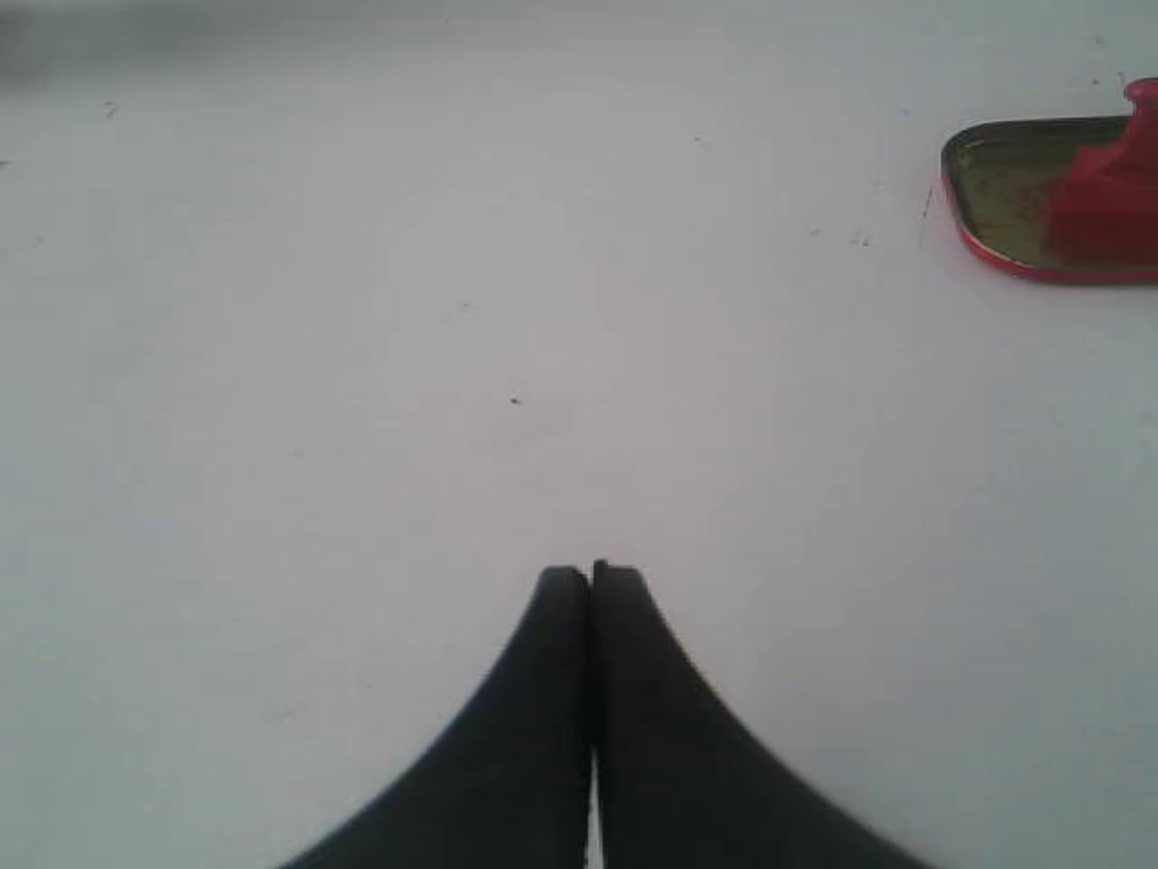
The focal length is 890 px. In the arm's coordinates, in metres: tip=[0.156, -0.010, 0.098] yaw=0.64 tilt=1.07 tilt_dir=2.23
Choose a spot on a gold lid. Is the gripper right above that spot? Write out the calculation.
Gold lid: pixel (999, 187)
Going straight down, the gripper lands at: (600, 842)
Offset right in the image ≈ 0.152 m
Offset up in the image ≈ 0.220 m
Image right, in the arm's axes = (cos(yaw), sin(yaw)) = (cos(0.64), sin(0.64)) = (0.802, 0.597)
Image up, in the arm's axes = (-sin(yaw), cos(yaw)) = (-0.597, 0.802)
Move = offset right × image right + offset up × image up = 0.152 × (0.802, 0.597) + 0.220 × (-0.597, 0.802) = (-0.009, 0.267) m
Goal = tip + move = (0.156, -0.010) + (-0.009, 0.267) = (0.147, 0.257) m
Length of the move = √((-0.009)² + 0.267²) = 0.267 m
Lined up (within 0.02 m)? 0.267 ≥ 0.02, so no
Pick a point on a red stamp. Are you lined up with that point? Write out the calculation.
Red stamp: pixel (1108, 181)
Going straight down, the gripper lands at: (600, 842)
Offset right in the image ≈ 0.178 m
Offset up in the image ≈ 0.201 m
Image right, in the arm's axes = (cos(yaw), sin(yaw)) = (cos(0.64), sin(0.64)) = (0.802, 0.597)
Image up, in the arm's axes = (-sin(yaw), cos(yaw)) = (-0.597, 0.802)
Move = offset right × image right + offset up × image up = 0.178 × (0.802, 0.597) + 0.201 × (-0.597, 0.802) = (0.023, 0.267) m
Goal = tip + move = (0.156, -0.010) + (0.023, 0.267) = (0.179, 0.257) m
Length of the move = √(0.023² + 0.267²) = 0.268 m
Lined up (within 0.02 m)? 0.268 ≥ 0.02, so no
